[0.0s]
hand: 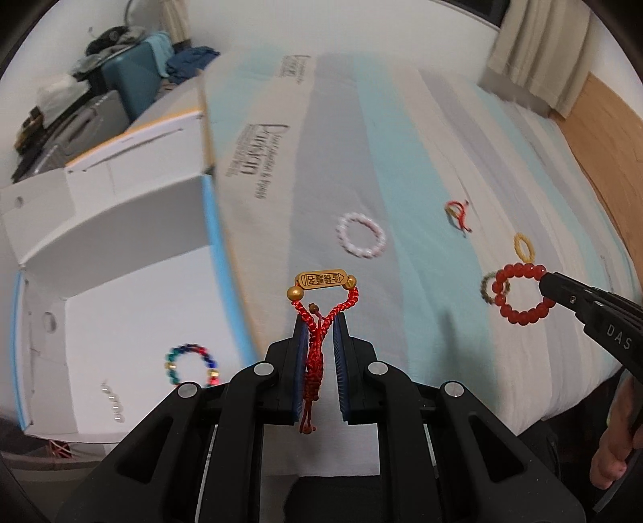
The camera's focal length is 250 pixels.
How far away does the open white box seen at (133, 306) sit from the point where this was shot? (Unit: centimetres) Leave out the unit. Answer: 26.6
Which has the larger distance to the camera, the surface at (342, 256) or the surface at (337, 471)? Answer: surface at (342, 256)
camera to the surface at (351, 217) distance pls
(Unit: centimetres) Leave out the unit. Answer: 36.1
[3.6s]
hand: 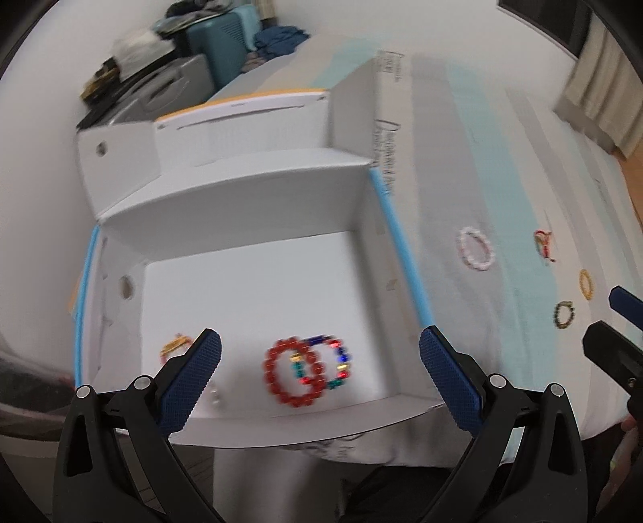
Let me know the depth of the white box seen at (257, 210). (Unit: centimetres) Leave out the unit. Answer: 27.3
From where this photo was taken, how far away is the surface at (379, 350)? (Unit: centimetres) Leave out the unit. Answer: 27.1
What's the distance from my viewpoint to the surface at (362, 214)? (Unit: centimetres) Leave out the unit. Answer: 29.9
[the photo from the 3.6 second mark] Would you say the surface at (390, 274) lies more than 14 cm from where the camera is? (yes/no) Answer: Yes
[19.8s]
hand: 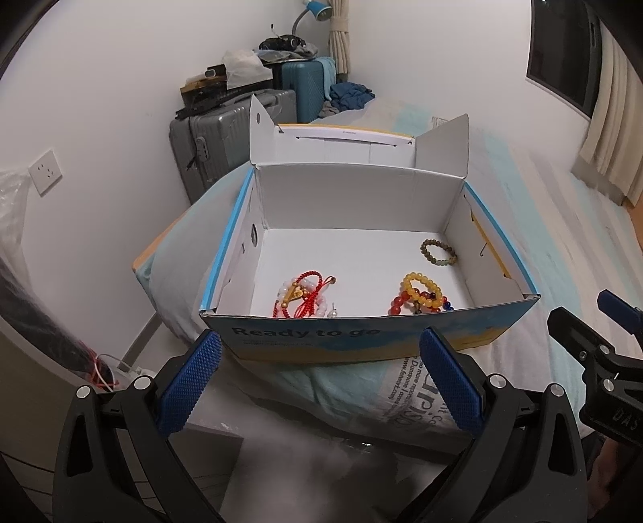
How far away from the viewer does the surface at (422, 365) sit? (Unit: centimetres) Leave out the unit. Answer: 27.1
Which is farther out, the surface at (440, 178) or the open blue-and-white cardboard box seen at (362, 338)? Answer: surface at (440, 178)
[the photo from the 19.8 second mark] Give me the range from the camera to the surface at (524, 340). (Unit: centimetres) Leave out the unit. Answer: 27.3
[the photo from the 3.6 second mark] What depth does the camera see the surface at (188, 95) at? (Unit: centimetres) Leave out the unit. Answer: 56.7
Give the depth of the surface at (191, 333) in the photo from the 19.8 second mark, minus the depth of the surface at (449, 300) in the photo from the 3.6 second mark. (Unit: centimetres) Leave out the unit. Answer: 5.4
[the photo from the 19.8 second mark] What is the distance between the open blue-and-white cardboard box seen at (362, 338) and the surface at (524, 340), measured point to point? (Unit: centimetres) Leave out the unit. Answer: 29.6
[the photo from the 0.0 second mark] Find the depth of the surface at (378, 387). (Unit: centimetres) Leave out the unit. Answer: 7.2
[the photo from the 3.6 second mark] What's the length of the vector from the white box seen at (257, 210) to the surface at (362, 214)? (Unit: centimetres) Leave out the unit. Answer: 12.7
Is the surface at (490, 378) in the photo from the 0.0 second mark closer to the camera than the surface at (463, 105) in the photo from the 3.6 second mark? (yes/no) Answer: Yes
